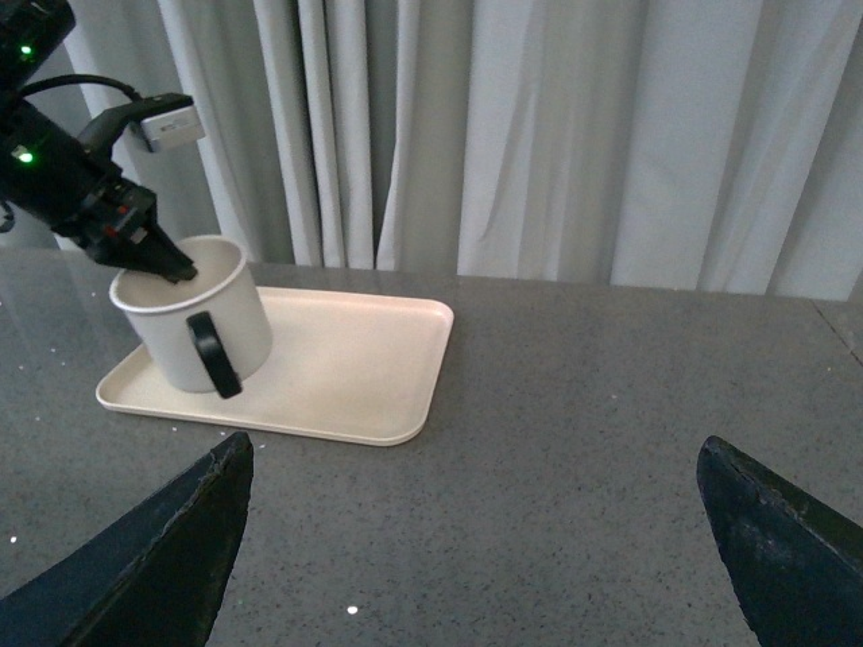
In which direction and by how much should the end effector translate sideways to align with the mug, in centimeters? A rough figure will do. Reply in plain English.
Looks like 17 centimetres to the left.
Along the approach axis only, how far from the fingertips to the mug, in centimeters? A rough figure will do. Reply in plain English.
I'd say 25 centimetres.
